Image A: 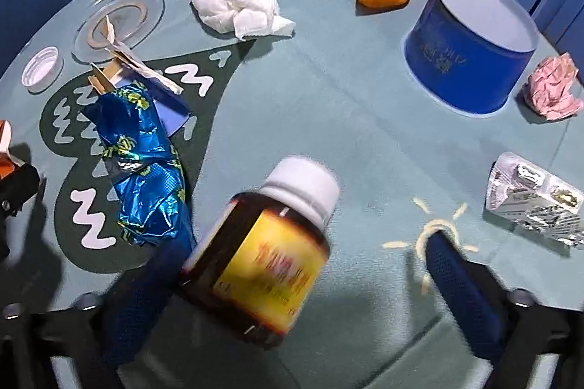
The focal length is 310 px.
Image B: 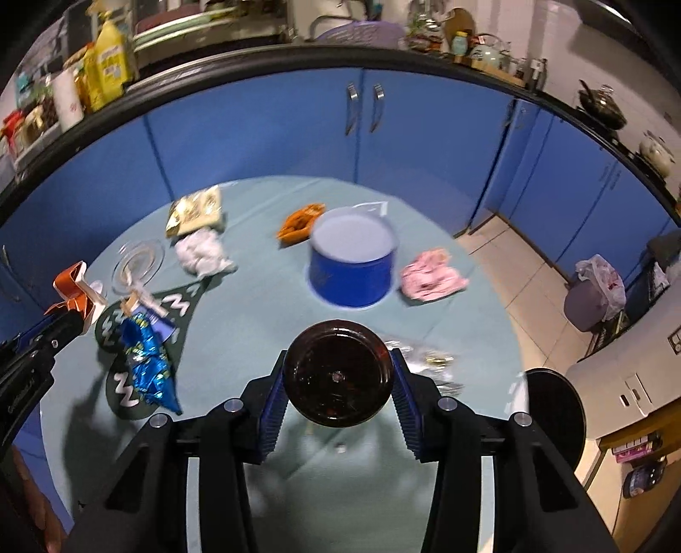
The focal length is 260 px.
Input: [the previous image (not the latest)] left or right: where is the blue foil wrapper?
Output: Left.
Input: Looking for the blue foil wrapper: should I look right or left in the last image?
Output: Left.
